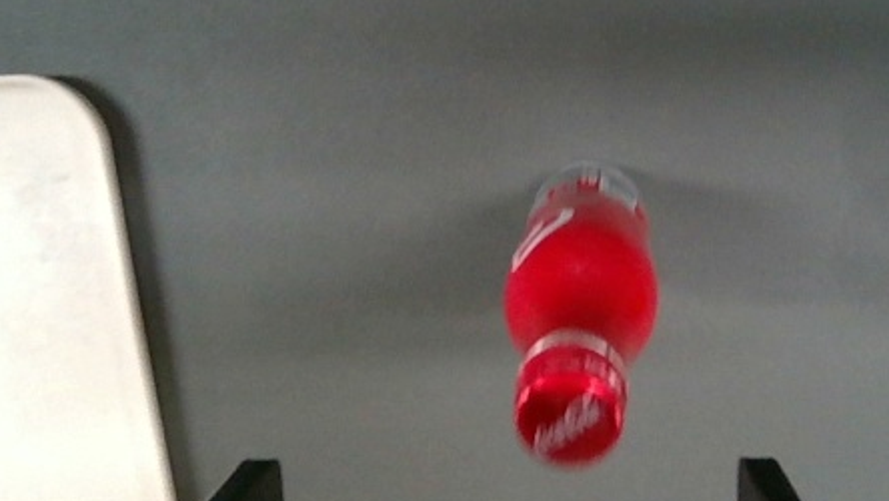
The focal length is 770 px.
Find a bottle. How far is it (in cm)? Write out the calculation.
Pixel: (583, 277)
Edge pixels: (505, 313), (655, 313)
Size in the image = 655 − 505 = 150 px
True size ≈ 4.6 cm
Distance from the camera = focal length × true size ÷ size in the image = 770 × 4.6 ÷ 150 = 23.6 cm
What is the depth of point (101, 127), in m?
0.352
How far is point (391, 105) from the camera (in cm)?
34.6
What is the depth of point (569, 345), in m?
0.183
